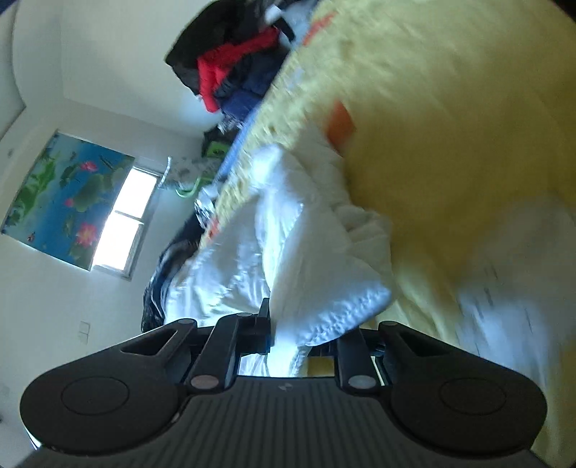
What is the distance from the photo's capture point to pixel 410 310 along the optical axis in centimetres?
12.0

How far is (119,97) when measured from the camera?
2.121 metres

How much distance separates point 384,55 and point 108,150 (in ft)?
9.303

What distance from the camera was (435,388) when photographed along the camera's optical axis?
5.0 cm

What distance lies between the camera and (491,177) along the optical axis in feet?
0.312

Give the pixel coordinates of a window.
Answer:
(125, 220)

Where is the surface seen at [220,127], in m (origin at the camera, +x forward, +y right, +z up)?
(1.608, -0.420, 0.751)

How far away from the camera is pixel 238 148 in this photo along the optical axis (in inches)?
30.69

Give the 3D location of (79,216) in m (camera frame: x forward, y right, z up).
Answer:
(1.888, -1.845, 0.228)

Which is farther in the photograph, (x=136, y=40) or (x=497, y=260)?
(x=136, y=40)

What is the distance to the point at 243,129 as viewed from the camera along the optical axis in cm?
73.6

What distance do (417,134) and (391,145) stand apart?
0.024 metres

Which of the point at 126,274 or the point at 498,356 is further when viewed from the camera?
the point at 126,274

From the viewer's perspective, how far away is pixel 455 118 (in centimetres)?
11.8

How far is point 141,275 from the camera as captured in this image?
2.046 metres

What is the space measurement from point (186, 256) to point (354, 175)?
2.677ft

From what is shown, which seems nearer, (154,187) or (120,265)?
(120,265)

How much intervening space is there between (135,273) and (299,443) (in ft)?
7.782
